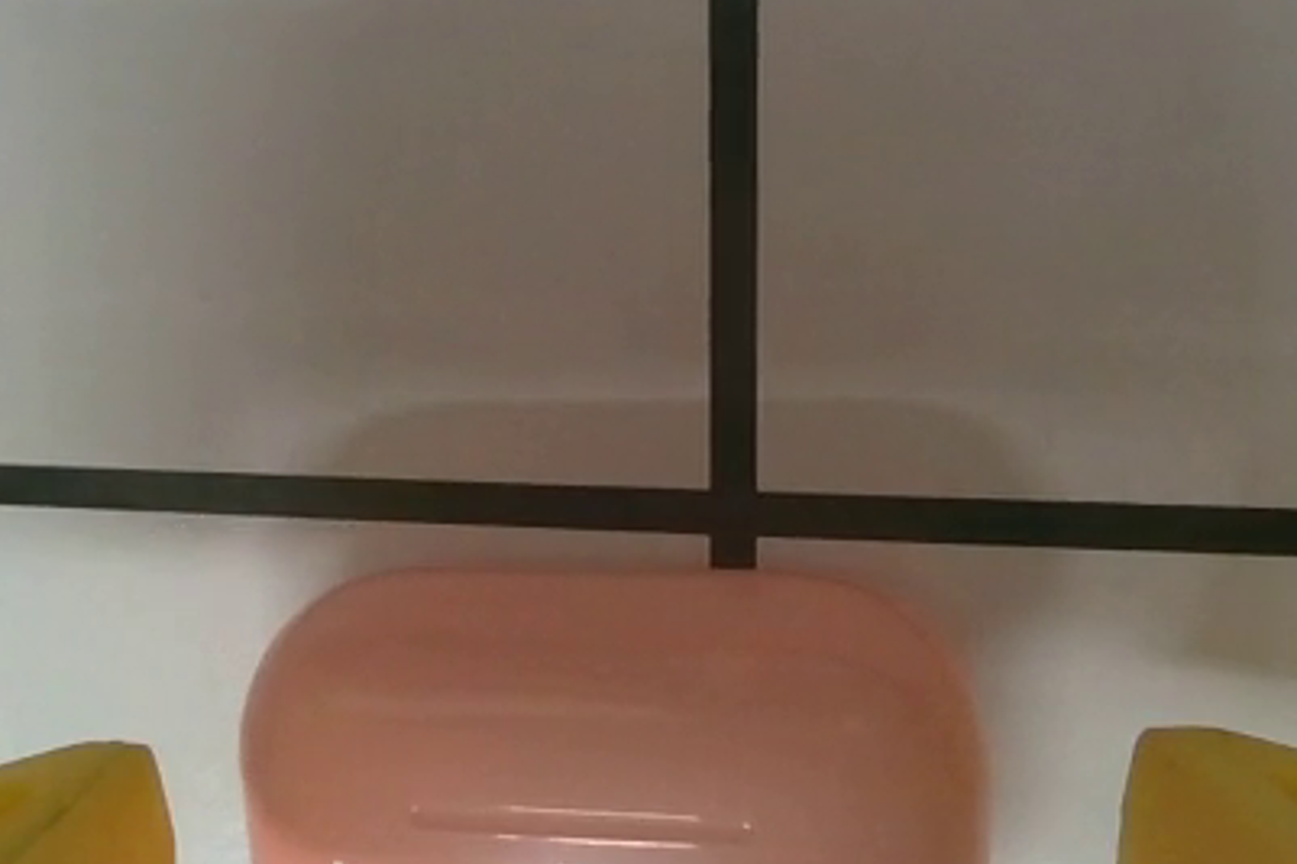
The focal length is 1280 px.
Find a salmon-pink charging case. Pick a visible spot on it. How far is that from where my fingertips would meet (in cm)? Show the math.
Where the fingertips would meet: at (641, 802), depth ≈ 9.3 cm
Salmon-pink charging case: at (596, 833), depth ≈ 9.4 cm
Ahead = object depth - fingertip depth = 9.4 - 9.3 = 0.1 cm
Right of the fingertips ≈ -0.3 cm
Down from the fingertips ≈ 0.3 cm
Distance = √(ahead² + right² + down²) = √(0.1² + (-0.3)² + 0.3²) = 0.4 cm
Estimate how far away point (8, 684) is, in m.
0.125
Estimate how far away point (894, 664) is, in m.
0.093
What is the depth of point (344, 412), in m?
0.114
